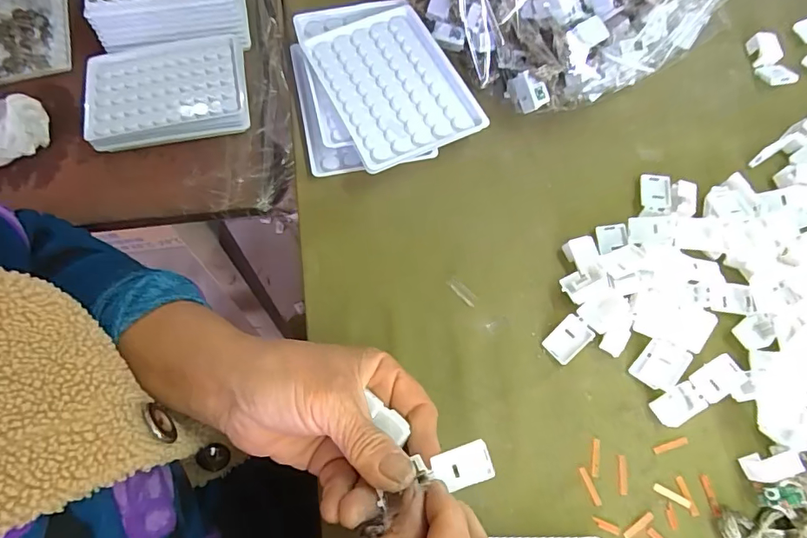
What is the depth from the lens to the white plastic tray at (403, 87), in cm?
36.1
